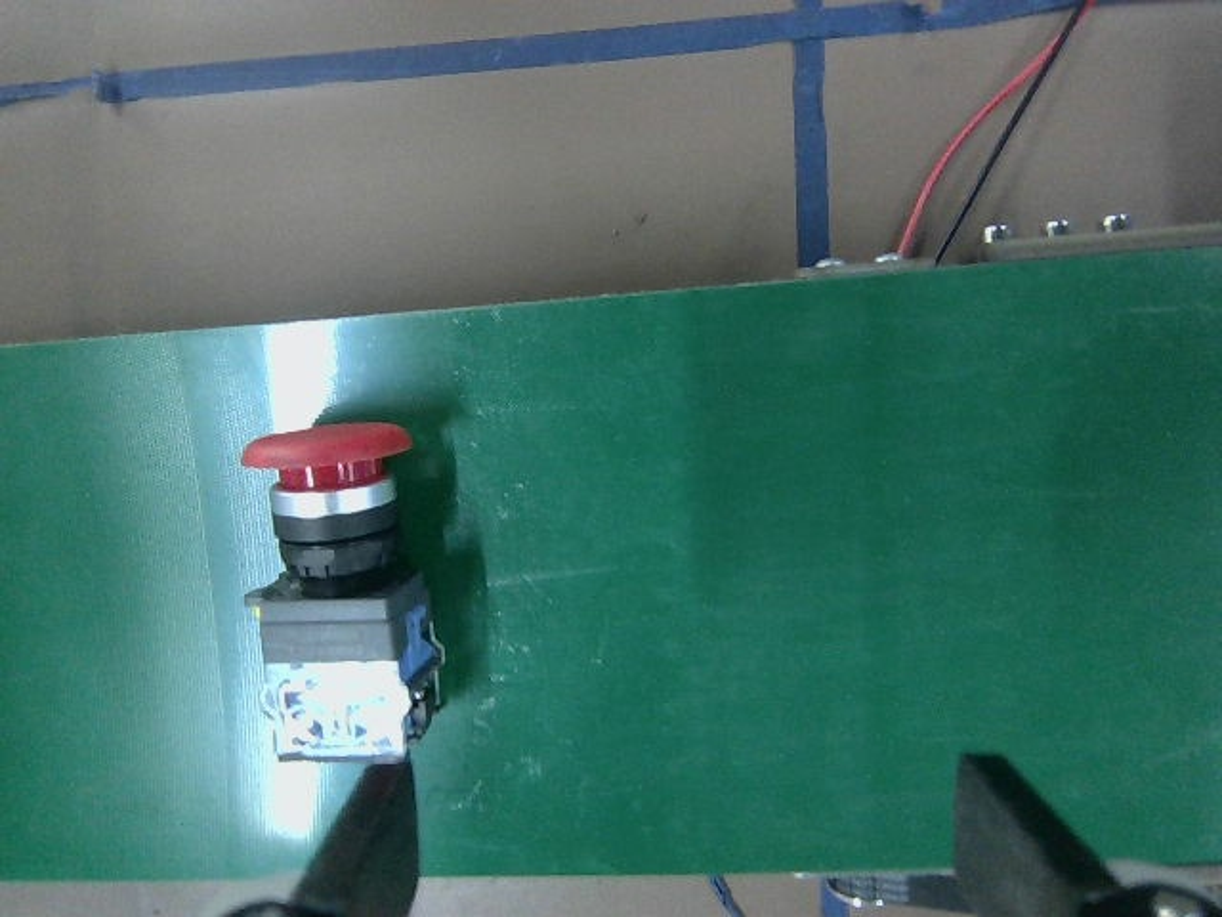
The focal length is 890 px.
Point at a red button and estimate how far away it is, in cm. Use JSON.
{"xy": [333, 457], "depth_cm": 21.3}
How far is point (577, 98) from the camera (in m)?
0.290
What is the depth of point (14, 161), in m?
0.310
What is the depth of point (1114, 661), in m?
0.219
